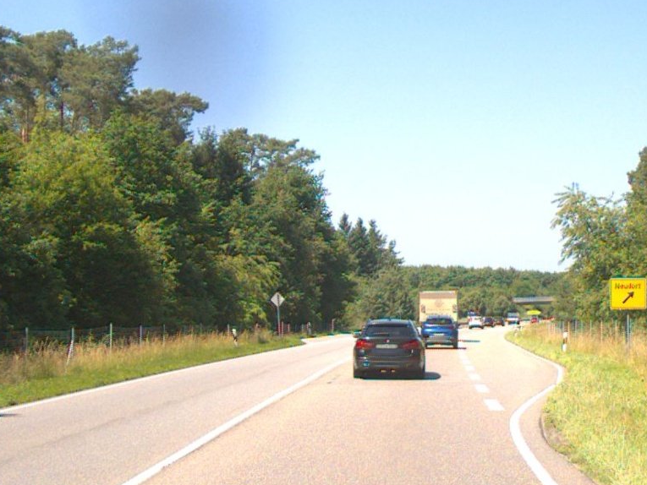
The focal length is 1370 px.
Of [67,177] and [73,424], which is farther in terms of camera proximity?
[67,177]

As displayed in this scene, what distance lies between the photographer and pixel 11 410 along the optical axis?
892 inches

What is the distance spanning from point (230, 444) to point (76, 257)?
140ft

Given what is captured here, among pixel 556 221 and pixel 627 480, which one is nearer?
pixel 627 480

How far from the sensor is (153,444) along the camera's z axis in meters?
16.3

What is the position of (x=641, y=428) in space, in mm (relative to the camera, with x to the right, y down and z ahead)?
(4277, 2387, 18064)

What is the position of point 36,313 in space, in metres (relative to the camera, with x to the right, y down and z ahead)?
(-10.90, 2.61, 53.20)

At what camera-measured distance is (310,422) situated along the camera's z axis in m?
19.7

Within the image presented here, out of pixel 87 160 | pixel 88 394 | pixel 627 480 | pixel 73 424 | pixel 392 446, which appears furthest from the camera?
pixel 87 160

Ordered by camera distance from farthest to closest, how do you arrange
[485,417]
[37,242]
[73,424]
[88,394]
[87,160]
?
[87,160] → [37,242] → [88,394] → [485,417] → [73,424]

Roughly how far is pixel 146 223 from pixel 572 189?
891 inches

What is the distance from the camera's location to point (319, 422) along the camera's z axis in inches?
778

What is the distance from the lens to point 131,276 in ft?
194

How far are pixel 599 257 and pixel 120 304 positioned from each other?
2465cm

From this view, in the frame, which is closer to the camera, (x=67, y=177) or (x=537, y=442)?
(x=537, y=442)

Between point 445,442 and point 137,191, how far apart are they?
5658 cm

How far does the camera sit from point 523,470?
13.8m

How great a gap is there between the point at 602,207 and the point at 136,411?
170 feet

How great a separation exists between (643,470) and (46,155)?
53773 mm

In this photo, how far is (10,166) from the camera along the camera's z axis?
194ft

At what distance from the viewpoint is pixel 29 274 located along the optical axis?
54.4 m

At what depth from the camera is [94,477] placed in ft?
42.7

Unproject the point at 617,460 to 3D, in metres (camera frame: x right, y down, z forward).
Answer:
(2.98, 2.11, 13.59)
